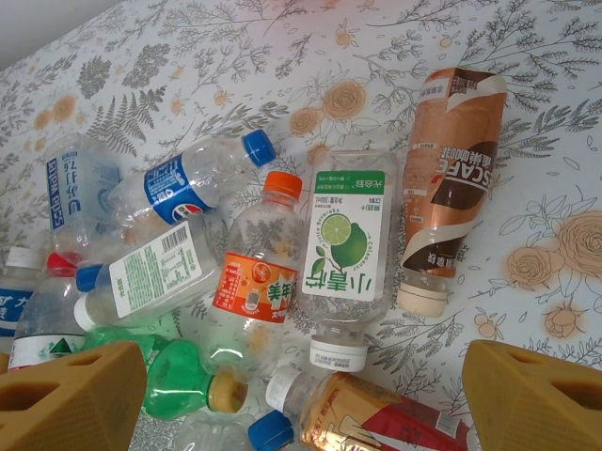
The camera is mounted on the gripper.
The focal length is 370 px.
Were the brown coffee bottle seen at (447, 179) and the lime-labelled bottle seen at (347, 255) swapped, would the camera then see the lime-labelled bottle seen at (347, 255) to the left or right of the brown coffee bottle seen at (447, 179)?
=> Right
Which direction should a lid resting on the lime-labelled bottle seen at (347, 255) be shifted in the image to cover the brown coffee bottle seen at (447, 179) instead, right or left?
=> Right
